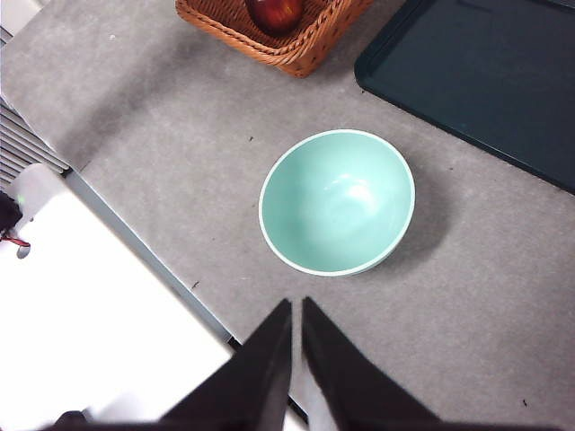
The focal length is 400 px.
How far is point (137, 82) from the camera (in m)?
0.509
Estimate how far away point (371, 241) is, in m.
0.336
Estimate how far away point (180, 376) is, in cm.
34.9
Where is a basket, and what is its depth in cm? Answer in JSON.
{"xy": [301, 49], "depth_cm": 36.6}
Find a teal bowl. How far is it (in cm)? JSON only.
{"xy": [337, 202], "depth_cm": 36.0}
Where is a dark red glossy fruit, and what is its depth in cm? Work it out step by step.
Pixel: (274, 13)
Endpoints: (251, 18), (301, 18)
Apparent size = 301 - 251 = 50 px
Real size ≈ 5.4 cm
Depth = focal length × real size / apparent size = 400 × 5.4 / 50 = 43.2 cm
